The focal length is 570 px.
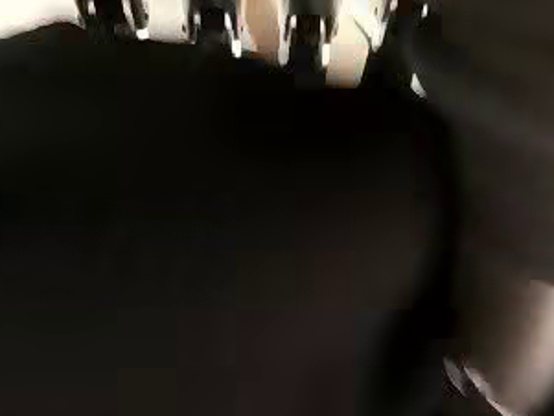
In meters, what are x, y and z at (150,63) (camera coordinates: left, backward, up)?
(0.017, -0.074, 0.019)

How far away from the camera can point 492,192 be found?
2.71 inches

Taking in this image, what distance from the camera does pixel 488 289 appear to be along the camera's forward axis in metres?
0.076

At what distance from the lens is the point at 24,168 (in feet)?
0.210

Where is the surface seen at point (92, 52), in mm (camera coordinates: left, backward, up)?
(25, -76, 21)

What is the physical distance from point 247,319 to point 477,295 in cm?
3.2

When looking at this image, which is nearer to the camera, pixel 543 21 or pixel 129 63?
pixel 543 21

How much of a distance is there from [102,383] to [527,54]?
53 mm

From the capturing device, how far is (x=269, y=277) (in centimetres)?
6.5

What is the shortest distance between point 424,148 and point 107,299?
0.042m

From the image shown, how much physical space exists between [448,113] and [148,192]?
0.117 ft

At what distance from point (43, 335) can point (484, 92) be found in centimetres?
5.2

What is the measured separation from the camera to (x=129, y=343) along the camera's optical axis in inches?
2.36

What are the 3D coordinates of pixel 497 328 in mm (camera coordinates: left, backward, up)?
(-28, -75, -15)

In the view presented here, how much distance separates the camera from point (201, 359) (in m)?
0.062

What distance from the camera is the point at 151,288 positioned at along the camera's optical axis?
6.2 centimetres

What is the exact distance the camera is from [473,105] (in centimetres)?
6.4

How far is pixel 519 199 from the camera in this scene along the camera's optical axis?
0.067 m

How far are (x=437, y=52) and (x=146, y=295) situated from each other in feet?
0.136
